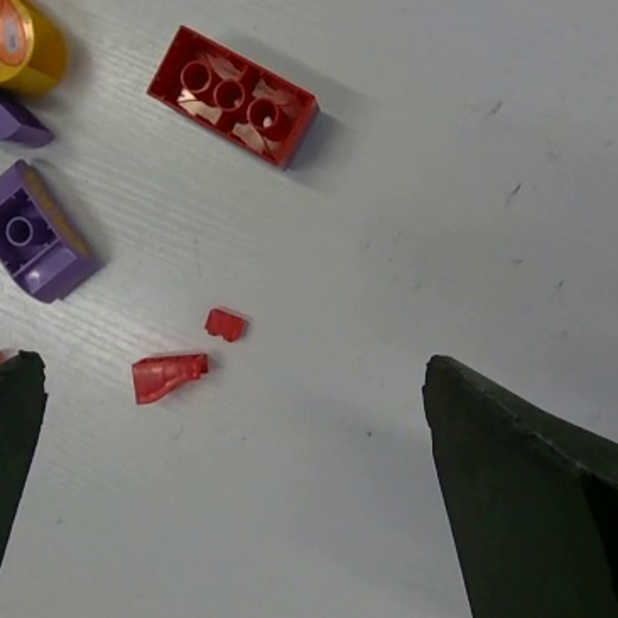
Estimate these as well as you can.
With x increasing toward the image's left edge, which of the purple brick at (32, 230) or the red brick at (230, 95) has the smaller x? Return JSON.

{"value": "the red brick"}

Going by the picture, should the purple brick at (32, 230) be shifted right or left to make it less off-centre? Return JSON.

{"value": "right"}

